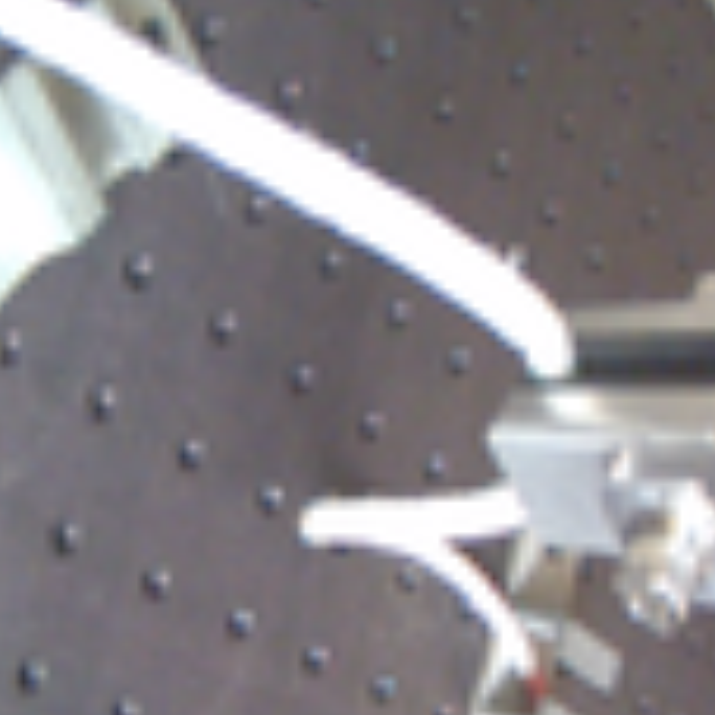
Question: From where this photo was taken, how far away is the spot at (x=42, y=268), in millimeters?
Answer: about 208 mm

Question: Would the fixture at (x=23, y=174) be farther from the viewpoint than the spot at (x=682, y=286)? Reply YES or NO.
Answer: NO

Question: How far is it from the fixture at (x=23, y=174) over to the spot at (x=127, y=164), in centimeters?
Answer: about 2.5 cm

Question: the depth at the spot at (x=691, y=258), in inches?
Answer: about 14.2 in

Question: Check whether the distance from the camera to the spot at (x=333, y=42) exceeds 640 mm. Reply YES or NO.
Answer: NO

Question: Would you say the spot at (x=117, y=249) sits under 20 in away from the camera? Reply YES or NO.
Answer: YES

